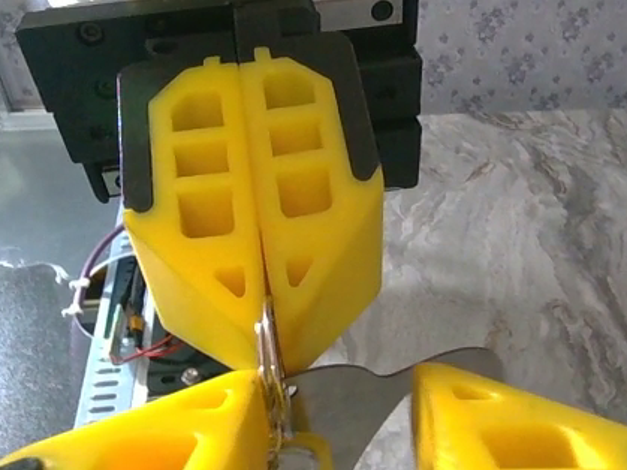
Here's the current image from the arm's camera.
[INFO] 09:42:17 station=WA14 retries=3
Question: how far is the hand from the spot near [355, 391] at the finger tips
Answer: 0.02 metres

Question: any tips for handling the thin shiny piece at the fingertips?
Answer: Keep a steady, gentle pinch on it and move slowly so it doesn't slip out.

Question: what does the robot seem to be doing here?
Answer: It looks like two grippers are working together on a small shiny item, possibly handing it over.

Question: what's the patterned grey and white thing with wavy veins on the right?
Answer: a marble-look surface

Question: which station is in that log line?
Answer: The station is WA14.

